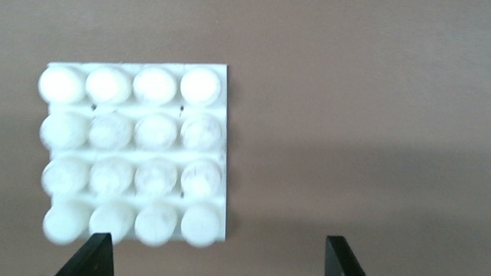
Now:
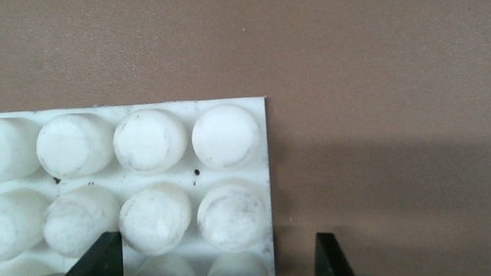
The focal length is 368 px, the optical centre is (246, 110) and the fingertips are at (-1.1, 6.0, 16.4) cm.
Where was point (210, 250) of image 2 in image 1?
[187, 155]
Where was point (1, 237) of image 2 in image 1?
[61, 136]
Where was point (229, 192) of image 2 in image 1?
[200, 119]
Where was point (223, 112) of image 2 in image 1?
[200, 71]
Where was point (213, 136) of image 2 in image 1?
[193, 85]
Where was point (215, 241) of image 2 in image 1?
[190, 146]
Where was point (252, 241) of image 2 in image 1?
[211, 147]
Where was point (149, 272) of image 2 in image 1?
[150, 163]
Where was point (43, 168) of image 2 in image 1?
[88, 98]
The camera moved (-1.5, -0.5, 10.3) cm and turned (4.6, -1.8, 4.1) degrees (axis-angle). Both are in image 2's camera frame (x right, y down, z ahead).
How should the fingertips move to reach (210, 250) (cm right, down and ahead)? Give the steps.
Same point in image 1: (187, 155)
Lens distortion: small
With the camera's turn undone = (187, 155) rotated by (-4.6, 1.8, -4.1) degrees = (203, 189)
Shift in y = 189 − 250 = -61 px
Pixels from centre = 189 − 110 = 79 px
Depth = (focal length × move down − pixels from centre × move ahead) / shift = (368 × (-0.5) − 79 × 10.3) / (-61) = (-184 − 813.7) / (-61) = -997.7 / (-61) = 16.4 cm
Right of the camera = (x − centre x) × depth / focal length = (210 − 246) × 16.4 / 368 = -1.6 cm
Down from the camera = (y − centre y) × depth / focal length = (250 − 110) × 16.4 / 368 = 6.2 cm
From the fingertips = (right, down, depth) − fingertips = (-1.6, 6.2, 16.4) − (-1.1, 6.0, 16.4) = (-0.5, 0.2, 0.0) cm
Is that point where the fingertips would close? yes
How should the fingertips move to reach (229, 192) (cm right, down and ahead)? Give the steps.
Same point in image 1: (200, 119)
Lens distortion: small
With the camera's turn undone = (200, 119) rotated by (-4.6, 1.8, -4.1) degrees = (213, 151)
Shift in y = 151 − 192 = -41 px
Pixels from centre = 151 − 110 = 41 px
Depth = (focal length × move down − pixels from centre × move ahead) / shift = (368 × (-0.5) − 41 × 10.3) / (-41) = (-184 − 422.3) / (-41) = -606.3 / (-41) = 14.8 cm
Right of the camera = (x − centre x) × depth / focal length = (229 − 246) × 14.8 / 368 = -0.7 cm
Down from the camera = (y − centre y) × depth / focal length = (192 − 110) × 14.8 / 368 = 3.3 cm
From the fingertips = (right, down, depth) − fingertips = (-0.7, 3.3, 14.8) − (-1.1, 6.0, 16.4) = (0.4, -2.7, -1.6) cm
Is that point where the fingertips would close? no
